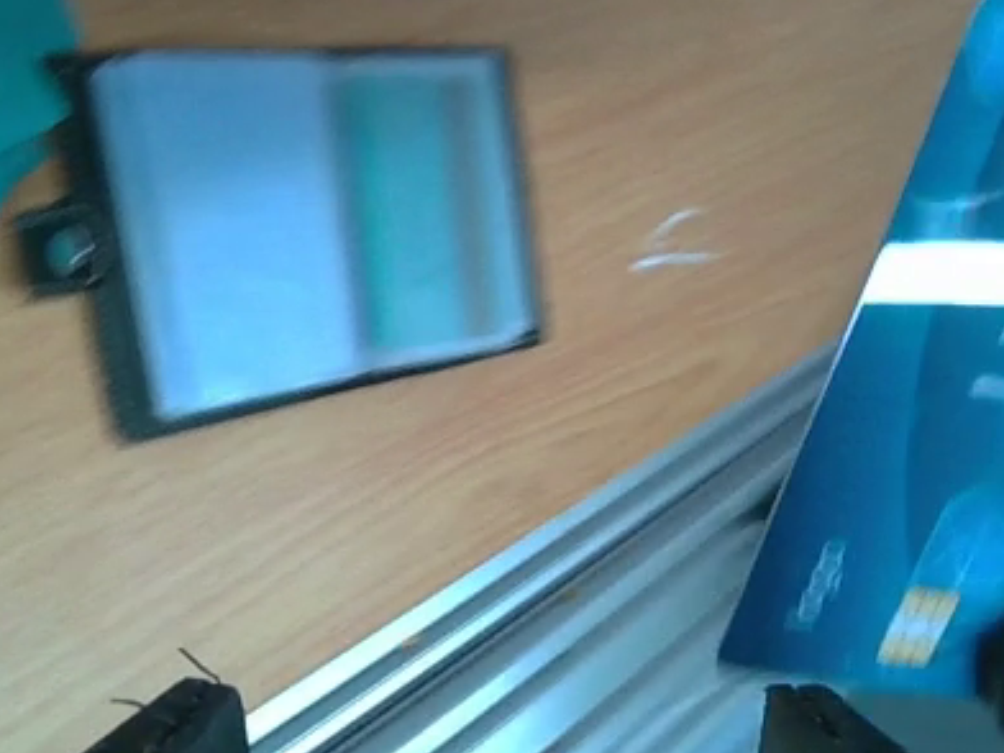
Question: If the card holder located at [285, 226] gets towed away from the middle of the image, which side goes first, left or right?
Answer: left

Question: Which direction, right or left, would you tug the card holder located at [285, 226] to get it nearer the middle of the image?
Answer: right

